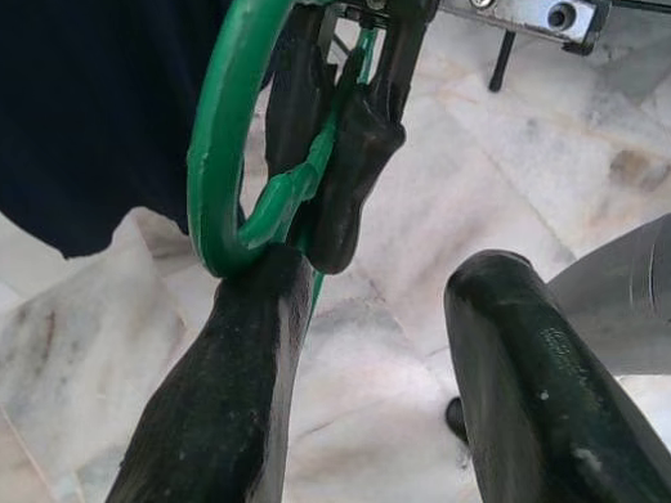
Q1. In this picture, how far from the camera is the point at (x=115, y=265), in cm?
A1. Maybe 91.0 cm.

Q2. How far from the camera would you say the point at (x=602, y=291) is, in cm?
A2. The point at (x=602, y=291) sits about 30.7 cm away.

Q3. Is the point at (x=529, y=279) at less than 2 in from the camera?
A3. no

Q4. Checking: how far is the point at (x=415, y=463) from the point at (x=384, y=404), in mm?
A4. My estimate is 92 mm.

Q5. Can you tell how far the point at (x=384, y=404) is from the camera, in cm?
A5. Looks like 77.3 cm.

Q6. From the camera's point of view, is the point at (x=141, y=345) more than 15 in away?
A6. yes

